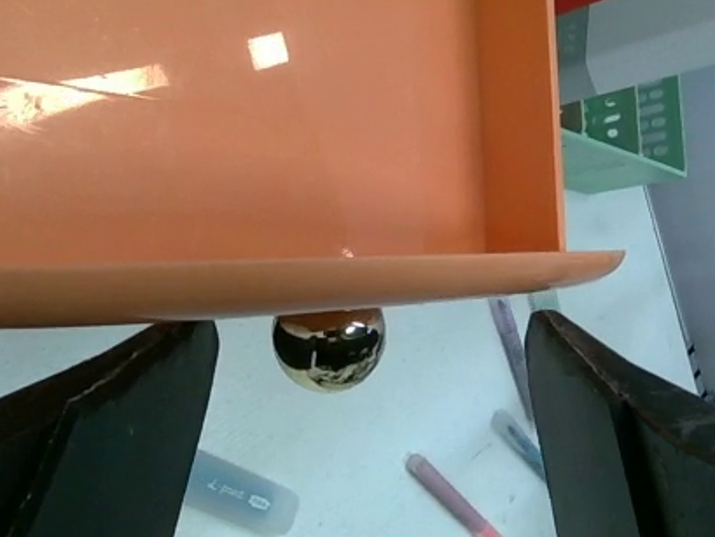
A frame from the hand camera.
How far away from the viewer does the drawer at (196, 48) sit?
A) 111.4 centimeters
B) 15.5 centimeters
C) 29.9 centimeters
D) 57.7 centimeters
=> B
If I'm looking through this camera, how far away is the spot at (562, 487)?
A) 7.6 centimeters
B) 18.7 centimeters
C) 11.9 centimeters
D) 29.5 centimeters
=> C
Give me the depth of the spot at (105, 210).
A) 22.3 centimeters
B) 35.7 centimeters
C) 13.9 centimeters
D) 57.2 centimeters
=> C
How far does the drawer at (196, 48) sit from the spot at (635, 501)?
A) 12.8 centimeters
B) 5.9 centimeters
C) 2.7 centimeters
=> A
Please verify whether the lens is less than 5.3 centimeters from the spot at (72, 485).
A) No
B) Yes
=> A
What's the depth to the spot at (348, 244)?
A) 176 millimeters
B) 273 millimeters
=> A
